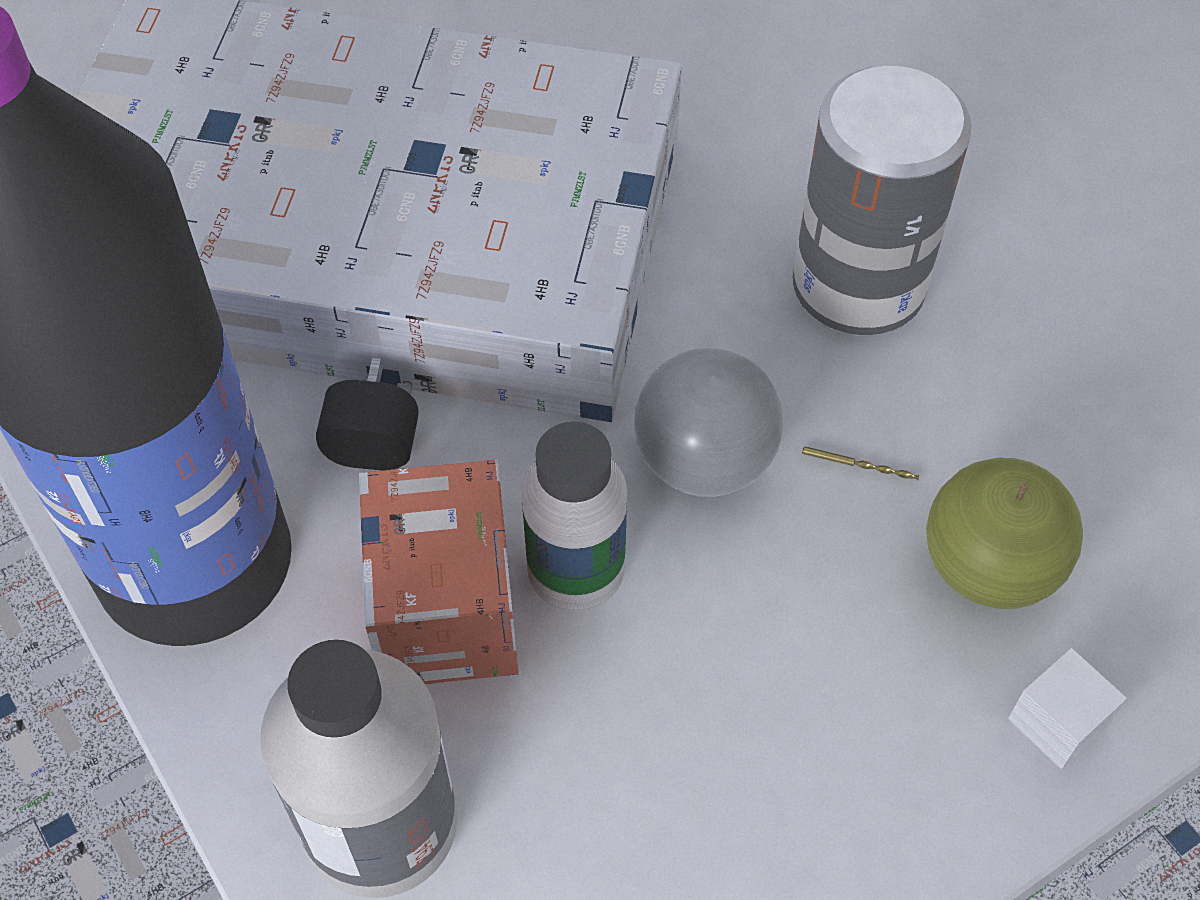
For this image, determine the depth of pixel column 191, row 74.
80.2 cm.

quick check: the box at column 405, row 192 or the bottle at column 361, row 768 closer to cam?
The bottle.

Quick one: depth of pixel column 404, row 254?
74.1 cm.

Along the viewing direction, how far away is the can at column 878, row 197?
69.8 cm.

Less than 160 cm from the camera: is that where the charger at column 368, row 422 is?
Yes.

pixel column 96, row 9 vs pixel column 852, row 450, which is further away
Pixel column 96, row 9.

